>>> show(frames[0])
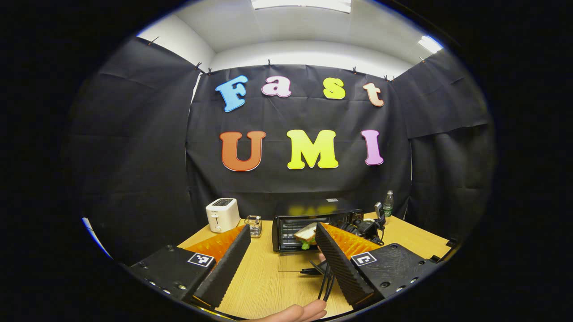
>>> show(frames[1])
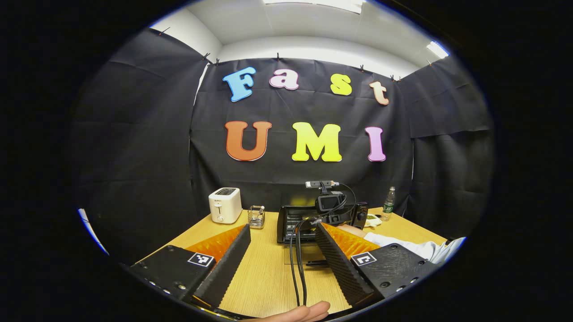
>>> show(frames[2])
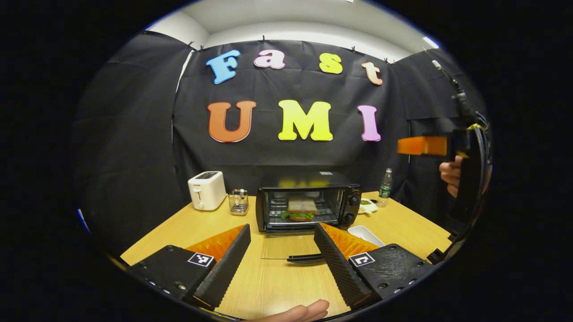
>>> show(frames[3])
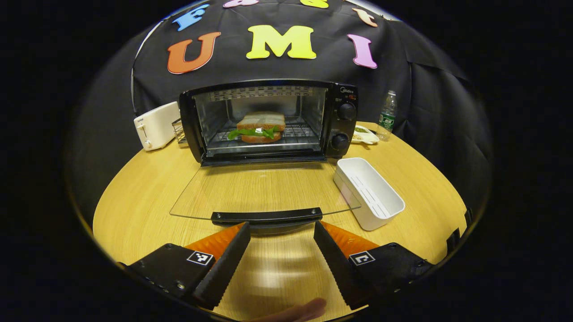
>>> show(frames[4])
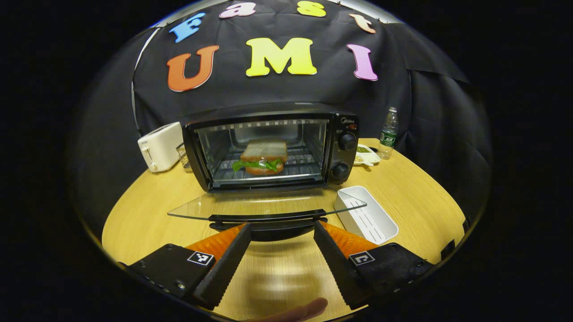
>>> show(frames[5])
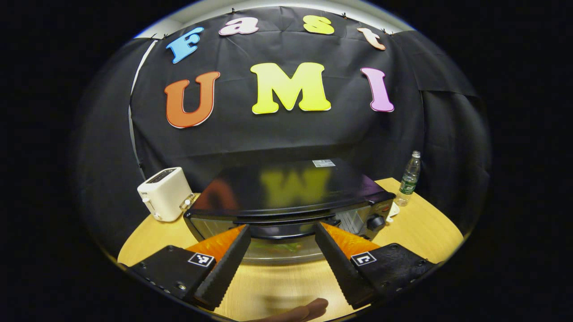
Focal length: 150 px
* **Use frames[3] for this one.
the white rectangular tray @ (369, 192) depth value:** 0.215 meters.
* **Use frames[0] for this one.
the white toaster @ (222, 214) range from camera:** 0.561 meters.
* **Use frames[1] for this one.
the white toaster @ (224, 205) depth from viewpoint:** 0.572 meters.
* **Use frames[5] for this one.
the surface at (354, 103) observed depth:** 0.524 meters.
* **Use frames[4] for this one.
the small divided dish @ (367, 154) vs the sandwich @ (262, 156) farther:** The small divided dish.
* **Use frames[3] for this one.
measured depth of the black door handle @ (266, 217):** 0.153 meters.
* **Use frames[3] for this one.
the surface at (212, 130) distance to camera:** 0.283 meters.
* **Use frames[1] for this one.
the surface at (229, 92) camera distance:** 0.866 meters.
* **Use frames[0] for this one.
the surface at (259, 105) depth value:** 0.883 meters.
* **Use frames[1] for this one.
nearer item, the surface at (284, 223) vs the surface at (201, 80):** The surface at (284, 223).
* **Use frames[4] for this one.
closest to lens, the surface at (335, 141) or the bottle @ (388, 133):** The surface at (335, 141).
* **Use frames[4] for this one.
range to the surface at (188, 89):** 0.475 meters.
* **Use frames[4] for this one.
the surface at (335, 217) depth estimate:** 0.241 meters.
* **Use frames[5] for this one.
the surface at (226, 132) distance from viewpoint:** 0.523 meters.
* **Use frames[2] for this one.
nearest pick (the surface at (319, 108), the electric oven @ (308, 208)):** The electric oven @ (308, 208).
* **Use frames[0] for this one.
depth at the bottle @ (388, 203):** 0.527 meters.
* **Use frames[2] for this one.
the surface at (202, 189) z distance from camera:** 0.515 meters.
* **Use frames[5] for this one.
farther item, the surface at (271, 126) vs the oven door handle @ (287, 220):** The surface at (271, 126).
